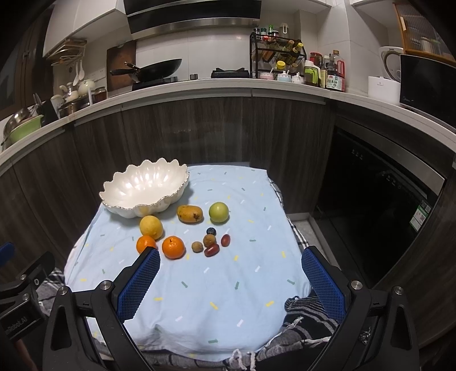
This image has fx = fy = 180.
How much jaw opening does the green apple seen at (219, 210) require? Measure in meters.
About 0.046 meters.
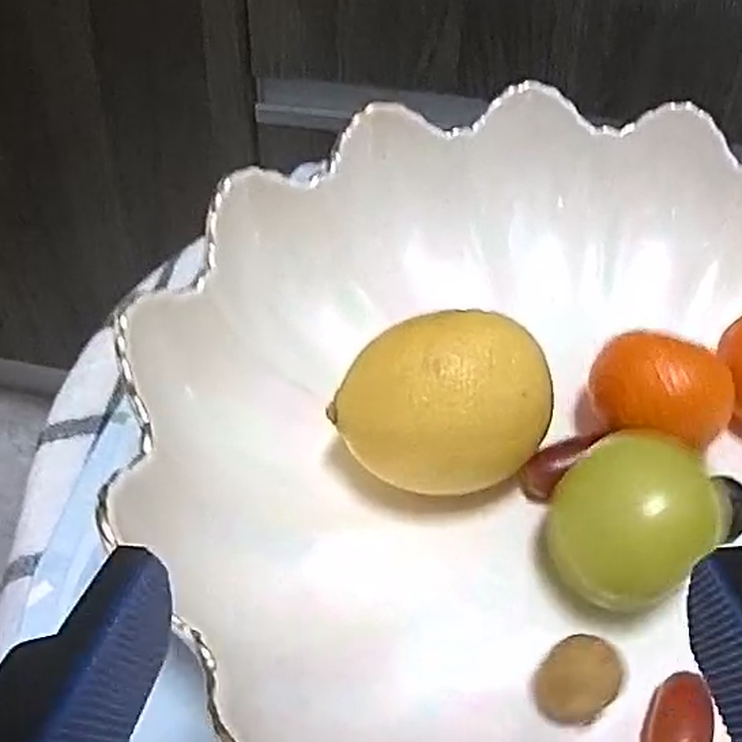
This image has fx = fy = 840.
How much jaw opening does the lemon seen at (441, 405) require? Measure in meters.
About 0.060 meters.
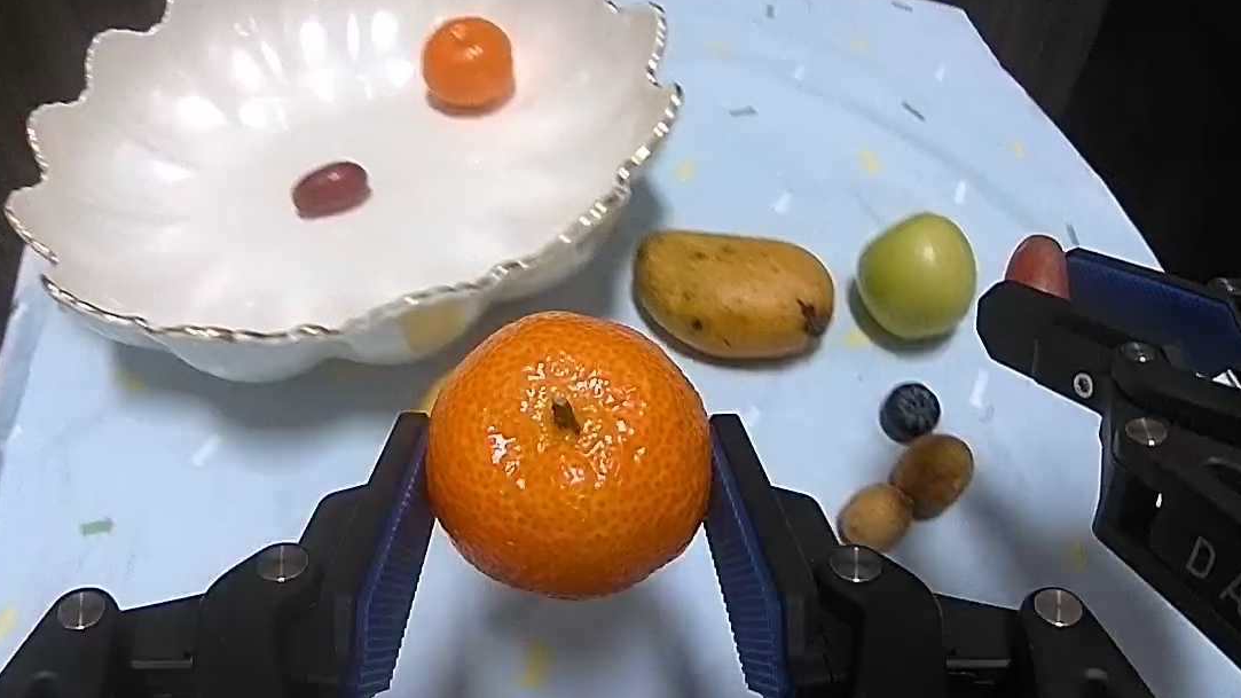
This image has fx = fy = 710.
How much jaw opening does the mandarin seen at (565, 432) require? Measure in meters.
About 0.042 meters.
